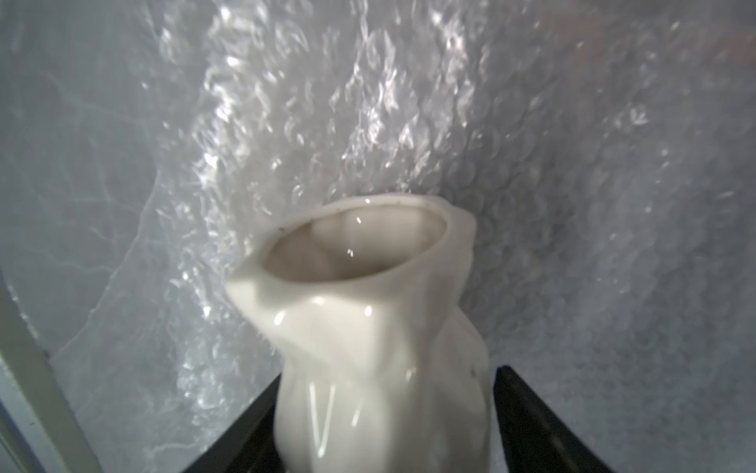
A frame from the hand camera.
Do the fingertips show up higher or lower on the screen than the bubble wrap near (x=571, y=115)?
Lower.
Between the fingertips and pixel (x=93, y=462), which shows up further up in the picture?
The fingertips.
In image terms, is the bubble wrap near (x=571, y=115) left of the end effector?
No.
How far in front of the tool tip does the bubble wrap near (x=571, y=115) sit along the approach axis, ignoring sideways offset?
~3.0 centimeters.
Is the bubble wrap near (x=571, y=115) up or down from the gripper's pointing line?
Up.
